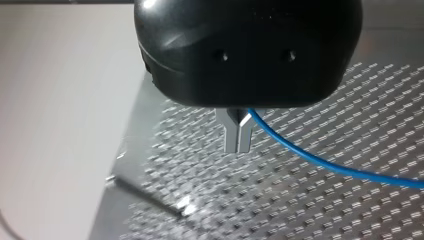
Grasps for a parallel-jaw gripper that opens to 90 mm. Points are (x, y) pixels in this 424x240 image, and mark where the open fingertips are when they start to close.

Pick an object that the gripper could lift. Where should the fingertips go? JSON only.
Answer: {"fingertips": [[137, 212], [150, 183]]}

